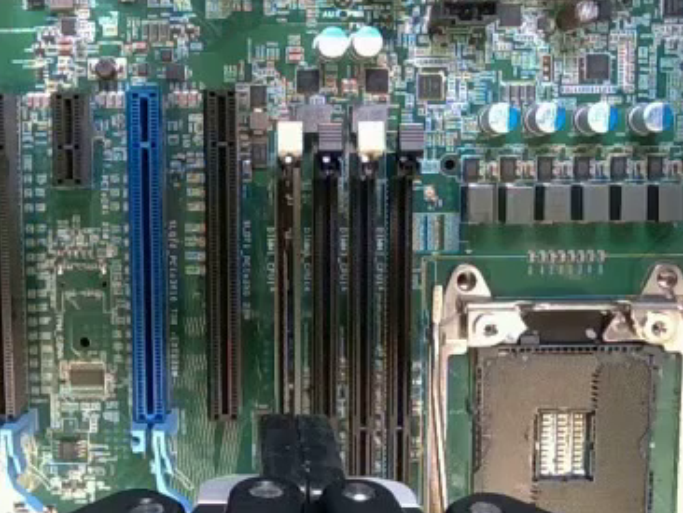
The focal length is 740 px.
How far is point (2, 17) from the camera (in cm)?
20.0
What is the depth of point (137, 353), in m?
0.200
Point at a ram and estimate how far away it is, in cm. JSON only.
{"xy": [364, 314], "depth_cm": 20.2}
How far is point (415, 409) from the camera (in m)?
0.206
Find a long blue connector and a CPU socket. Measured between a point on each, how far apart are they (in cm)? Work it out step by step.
Long blue connector: at (142, 258), depth ≈ 19.9 cm
CPU socket: at (562, 426), depth ≈ 20.6 cm
Offset in the image plane ≈ 12.7 cm
Depth offset = 20.6 - 19.9 = 0.7 cm
Distance = √(offset in the image plane² + depth offset²) = √(12.7² + 0.7²) = 12.7 cm
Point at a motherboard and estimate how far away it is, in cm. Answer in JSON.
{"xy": [90, 334], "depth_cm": 20.7}
